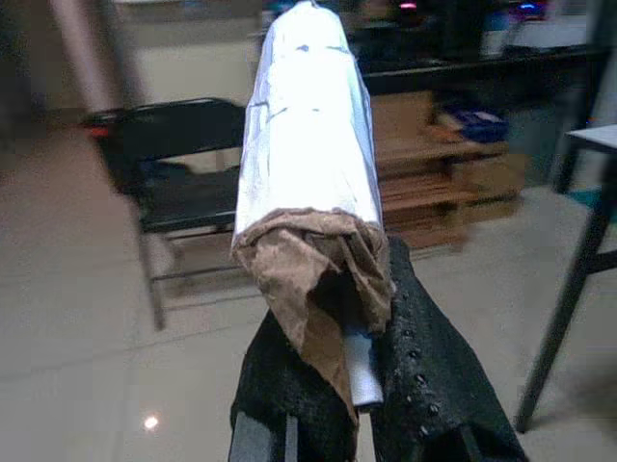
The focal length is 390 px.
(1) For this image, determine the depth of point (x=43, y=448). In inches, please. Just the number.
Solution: 34
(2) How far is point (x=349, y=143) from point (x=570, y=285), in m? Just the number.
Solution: 0.81
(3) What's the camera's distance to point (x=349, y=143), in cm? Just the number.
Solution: 9
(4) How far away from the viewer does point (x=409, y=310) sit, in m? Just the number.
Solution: 0.07
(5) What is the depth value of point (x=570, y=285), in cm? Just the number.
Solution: 73
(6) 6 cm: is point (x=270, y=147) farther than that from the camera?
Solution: yes
